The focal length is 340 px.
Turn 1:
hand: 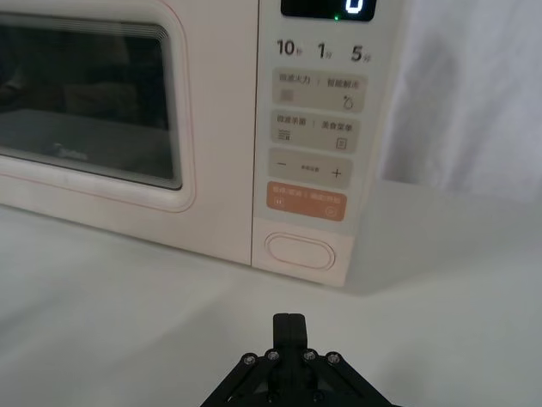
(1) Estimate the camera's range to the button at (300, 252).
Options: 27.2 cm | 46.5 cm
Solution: 27.2 cm
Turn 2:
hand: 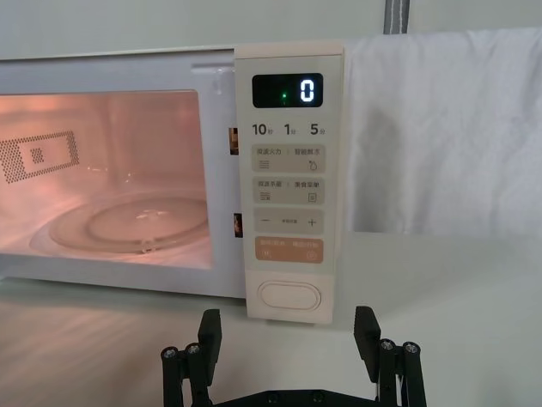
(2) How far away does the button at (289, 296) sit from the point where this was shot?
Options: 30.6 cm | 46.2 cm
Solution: 30.6 cm
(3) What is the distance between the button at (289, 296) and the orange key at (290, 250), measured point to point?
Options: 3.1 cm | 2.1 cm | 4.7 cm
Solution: 4.7 cm
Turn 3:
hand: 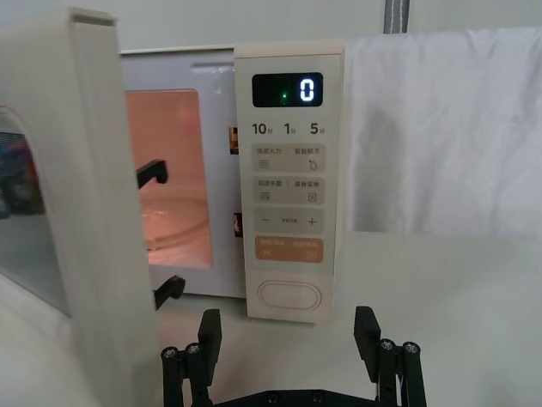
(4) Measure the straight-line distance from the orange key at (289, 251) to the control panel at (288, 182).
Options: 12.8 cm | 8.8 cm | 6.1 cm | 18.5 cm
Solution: 6.1 cm
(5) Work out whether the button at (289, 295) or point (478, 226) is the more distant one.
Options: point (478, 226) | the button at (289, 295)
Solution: point (478, 226)
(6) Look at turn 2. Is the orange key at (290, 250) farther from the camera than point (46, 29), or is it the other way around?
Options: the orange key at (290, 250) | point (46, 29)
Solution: point (46, 29)
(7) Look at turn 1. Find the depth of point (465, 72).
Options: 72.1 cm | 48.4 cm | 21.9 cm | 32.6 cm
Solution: 48.4 cm
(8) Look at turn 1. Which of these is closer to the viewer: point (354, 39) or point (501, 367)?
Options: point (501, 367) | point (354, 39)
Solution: point (354, 39)
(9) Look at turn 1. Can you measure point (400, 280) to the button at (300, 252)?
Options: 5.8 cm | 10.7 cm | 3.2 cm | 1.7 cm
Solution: 10.7 cm
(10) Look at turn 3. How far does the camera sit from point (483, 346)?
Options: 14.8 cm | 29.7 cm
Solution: 29.7 cm
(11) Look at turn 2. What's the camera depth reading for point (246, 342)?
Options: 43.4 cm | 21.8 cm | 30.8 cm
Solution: 30.8 cm
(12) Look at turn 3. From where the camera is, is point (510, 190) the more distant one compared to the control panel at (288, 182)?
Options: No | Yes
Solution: Yes
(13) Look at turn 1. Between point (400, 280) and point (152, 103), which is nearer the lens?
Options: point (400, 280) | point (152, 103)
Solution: point (152, 103)
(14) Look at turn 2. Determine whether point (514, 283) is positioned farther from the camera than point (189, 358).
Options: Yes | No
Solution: Yes
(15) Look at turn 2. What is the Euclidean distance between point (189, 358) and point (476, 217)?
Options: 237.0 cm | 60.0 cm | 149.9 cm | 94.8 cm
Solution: 60.0 cm
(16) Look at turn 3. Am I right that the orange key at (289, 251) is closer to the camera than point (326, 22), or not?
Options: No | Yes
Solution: Yes
